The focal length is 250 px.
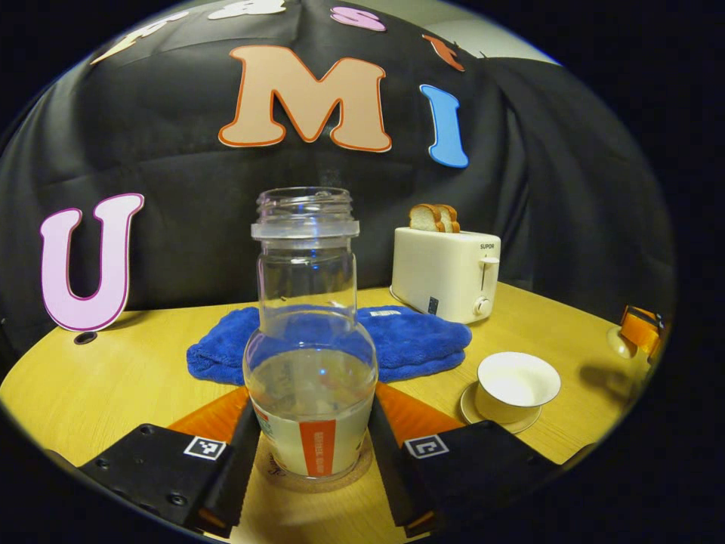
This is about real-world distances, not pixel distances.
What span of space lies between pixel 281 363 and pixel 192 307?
1.464ft

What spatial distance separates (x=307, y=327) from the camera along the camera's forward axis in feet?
0.269

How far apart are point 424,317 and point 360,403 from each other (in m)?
0.255

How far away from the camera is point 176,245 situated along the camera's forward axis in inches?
13.53

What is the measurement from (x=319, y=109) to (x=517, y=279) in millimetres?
856

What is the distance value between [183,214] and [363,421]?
44.4 cm

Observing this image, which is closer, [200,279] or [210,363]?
[210,363]

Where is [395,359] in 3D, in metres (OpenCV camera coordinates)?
(0.037, 0.101, 0.234)

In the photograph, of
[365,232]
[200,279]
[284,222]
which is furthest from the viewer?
[365,232]

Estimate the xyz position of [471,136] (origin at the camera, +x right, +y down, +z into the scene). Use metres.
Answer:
(0.346, -0.444, 0.557)

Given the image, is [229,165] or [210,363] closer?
[210,363]

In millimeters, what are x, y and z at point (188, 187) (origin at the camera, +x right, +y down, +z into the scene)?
(-296, -177, 320)

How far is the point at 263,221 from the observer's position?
0.244 ft

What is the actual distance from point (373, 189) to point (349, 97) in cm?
23.9

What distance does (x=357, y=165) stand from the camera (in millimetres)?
445

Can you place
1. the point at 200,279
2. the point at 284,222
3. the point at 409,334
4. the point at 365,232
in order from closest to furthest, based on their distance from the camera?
the point at 284,222, the point at 409,334, the point at 200,279, the point at 365,232

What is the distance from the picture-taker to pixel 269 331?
0.274 feet

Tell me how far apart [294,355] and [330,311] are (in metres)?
0.023

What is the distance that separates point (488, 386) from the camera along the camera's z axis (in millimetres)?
157

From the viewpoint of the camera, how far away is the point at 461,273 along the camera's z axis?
33.0cm

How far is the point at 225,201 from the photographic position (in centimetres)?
36.0

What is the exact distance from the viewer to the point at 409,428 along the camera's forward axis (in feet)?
0.268

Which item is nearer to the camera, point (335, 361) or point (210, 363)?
point (335, 361)
